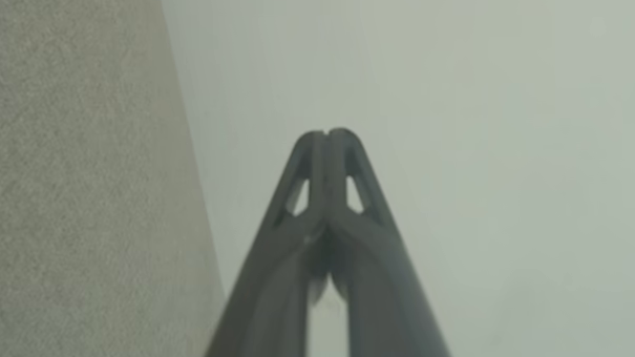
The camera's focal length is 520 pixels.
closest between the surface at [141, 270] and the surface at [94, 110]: surface at [94, 110]
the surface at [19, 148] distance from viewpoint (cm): 21.9
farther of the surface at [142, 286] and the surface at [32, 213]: surface at [142, 286]
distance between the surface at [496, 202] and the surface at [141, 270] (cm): 59.2
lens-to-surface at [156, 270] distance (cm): 37.3
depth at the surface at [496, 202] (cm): 79.2
